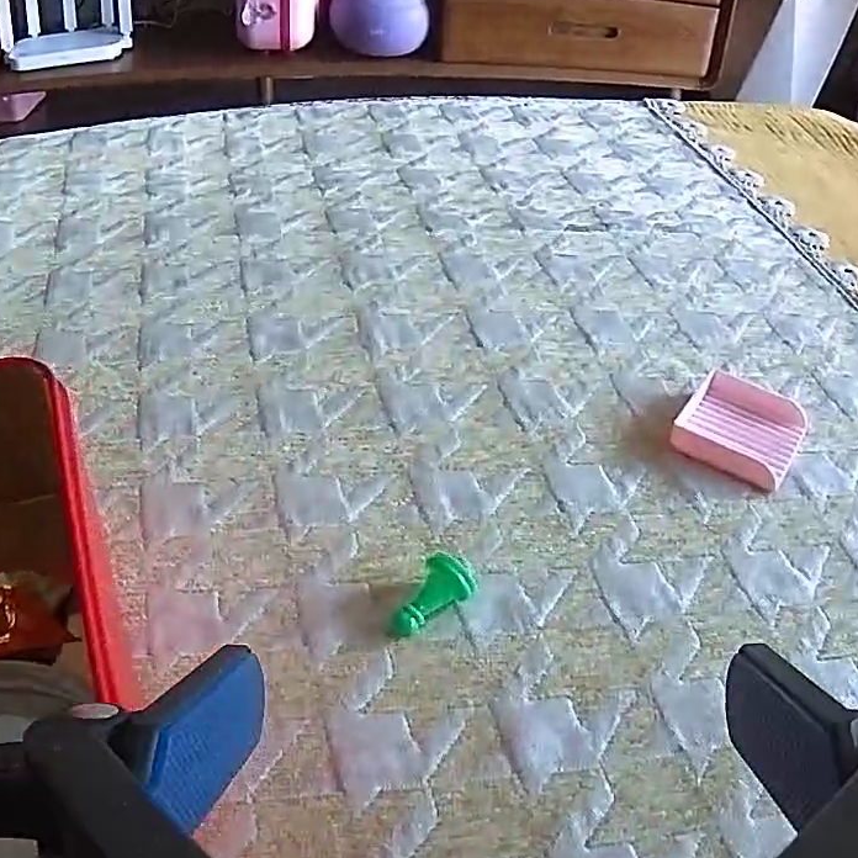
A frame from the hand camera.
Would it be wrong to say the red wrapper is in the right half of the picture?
Yes.
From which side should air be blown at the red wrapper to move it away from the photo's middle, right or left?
Right.
